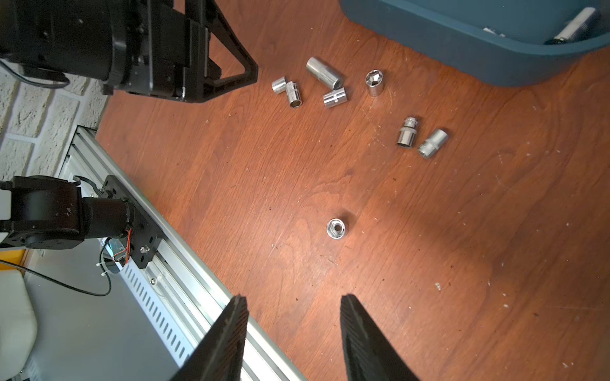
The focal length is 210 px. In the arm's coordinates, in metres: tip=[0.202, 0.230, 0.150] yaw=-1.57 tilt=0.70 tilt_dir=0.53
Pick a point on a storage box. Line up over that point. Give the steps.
Storage box: pixel (462, 43)
Going straight down, the gripper lands at: (351, 257)
Offset right in the image ≈ 0.094 m
Offset up in the image ≈ 0.159 m
Image right, in the arm's axes = (cos(yaw), sin(yaw)) = (cos(-1.57), sin(-1.57)) = (0.001, -1.000)
Image up, in the arm's axes = (-sin(yaw), cos(yaw)) = (1.000, 0.001)
Move = offset right × image right + offset up × image up = 0.094 × (0.001, -1.000) + 0.159 × (1.000, 0.001) = (0.159, -0.094) m
Target = tip + move = (0.202, 0.230) + (0.159, -0.094) = (0.361, 0.136) m
Distance to move = √(0.159² + (-0.094)²) = 0.185 m
Lined up before the move (within 0.02 m)? 0.185 ≥ 0.02, so no
